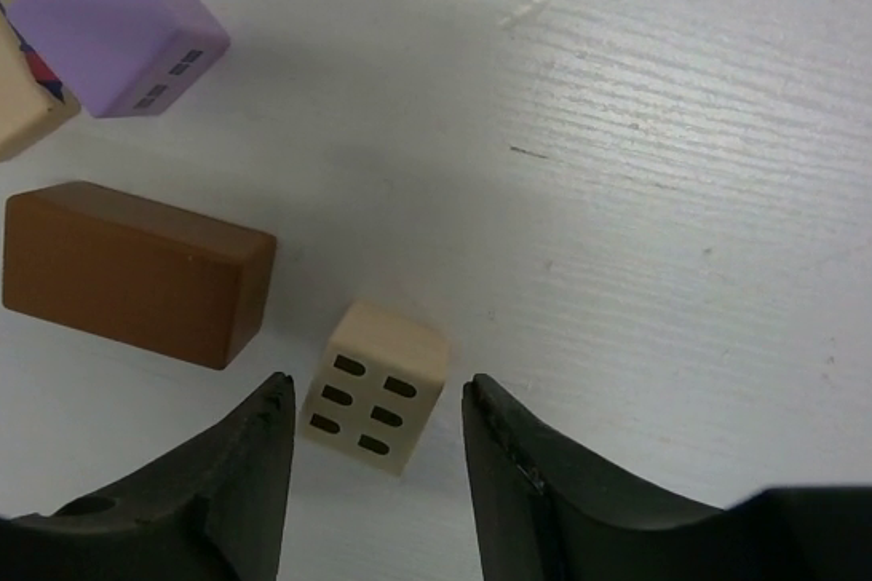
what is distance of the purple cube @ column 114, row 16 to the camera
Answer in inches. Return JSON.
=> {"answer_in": 5.2}
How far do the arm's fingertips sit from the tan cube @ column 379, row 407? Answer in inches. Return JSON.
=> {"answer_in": 0.3}
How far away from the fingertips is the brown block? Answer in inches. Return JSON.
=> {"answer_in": 2.5}
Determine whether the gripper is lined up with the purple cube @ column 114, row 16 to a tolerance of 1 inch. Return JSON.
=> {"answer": false}
